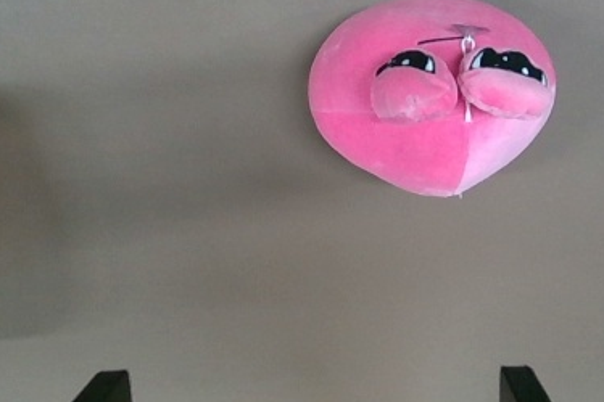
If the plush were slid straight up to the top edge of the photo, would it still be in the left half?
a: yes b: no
b
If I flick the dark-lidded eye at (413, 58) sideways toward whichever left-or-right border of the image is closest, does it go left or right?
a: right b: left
a
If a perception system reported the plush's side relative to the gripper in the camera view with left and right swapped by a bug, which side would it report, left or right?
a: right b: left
b
